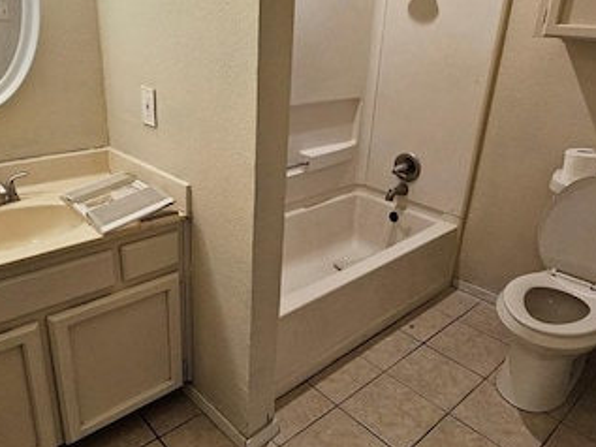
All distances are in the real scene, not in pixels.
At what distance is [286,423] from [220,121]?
113cm

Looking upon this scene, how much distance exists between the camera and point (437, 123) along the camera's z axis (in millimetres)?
2441

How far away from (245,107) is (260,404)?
1.00m

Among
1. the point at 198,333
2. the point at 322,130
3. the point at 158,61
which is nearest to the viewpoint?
the point at 158,61

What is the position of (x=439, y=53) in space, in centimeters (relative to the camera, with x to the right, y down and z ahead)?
(71, -87, 233)

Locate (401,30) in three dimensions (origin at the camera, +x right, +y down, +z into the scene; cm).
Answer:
(54, -103, 242)

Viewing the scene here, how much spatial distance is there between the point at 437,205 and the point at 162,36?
1740mm

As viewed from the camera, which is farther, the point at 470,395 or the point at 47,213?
the point at 470,395

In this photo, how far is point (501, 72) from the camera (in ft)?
7.27

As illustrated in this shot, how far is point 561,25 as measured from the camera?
5.66 ft

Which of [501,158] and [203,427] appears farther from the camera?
[501,158]

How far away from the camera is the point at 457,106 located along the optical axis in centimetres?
235

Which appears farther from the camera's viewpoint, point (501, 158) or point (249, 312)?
point (501, 158)

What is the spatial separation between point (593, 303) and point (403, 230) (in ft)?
3.36

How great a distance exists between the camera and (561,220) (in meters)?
1.96

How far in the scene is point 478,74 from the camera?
225 cm

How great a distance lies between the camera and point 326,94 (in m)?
2.45

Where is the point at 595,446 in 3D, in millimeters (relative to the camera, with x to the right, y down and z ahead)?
(1049, 781, 1782)

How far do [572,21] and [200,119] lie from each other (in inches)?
55.5

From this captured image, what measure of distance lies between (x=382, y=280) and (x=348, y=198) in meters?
0.79

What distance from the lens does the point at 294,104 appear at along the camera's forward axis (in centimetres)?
231

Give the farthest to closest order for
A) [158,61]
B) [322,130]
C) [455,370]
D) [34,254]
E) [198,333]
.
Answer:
[322,130]
[455,370]
[198,333]
[158,61]
[34,254]

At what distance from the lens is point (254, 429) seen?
5.33 feet
